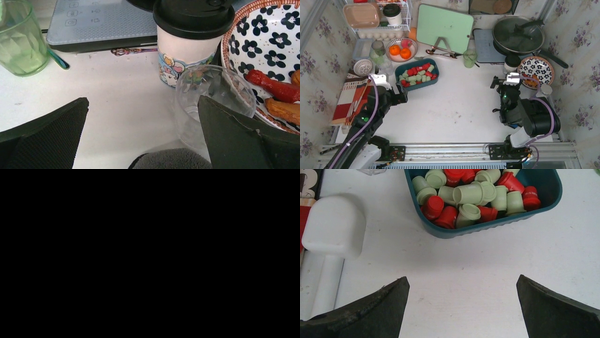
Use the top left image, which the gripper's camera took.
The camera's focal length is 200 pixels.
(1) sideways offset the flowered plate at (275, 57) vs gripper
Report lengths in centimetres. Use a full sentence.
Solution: The left/right displacement of the flowered plate at (275, 57) relative to the tool tip is 19.0 cm right.
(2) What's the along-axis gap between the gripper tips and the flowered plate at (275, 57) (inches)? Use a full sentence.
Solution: Only counting the approach direction, the flowered plate at (275, 57) is forward of the fingertip plane by 4.4 in.
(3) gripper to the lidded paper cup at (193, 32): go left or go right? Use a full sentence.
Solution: With respect to the fingers, the lidded paper cup at (193, 32) is located on the right.
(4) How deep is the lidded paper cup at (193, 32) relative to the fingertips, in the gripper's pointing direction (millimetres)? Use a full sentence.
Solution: Ignoring sideways offset, the lidded paper cup at (193, 32) is ahead of the fingertips along the approach axis by 74 mm.
